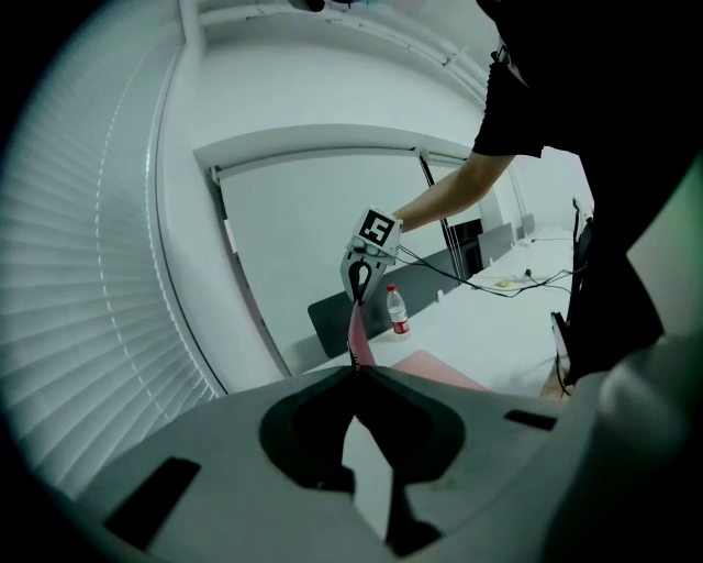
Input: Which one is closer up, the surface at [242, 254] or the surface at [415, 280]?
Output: The surface at [242, 254]
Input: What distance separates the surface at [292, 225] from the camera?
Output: Approximately 0.72 meters
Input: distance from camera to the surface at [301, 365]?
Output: Approximately 0.76 meters
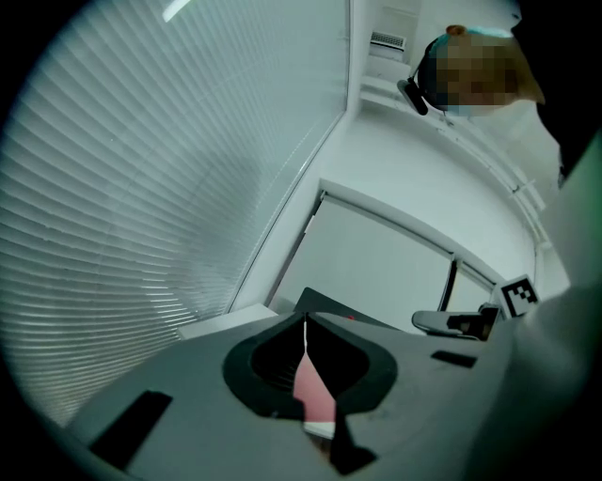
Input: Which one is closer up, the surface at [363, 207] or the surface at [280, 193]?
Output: The surface at [280, 193]
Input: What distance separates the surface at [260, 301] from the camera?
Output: Approximately 0.97 meters
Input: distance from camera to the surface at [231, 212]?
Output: Approximately 0.45 meters
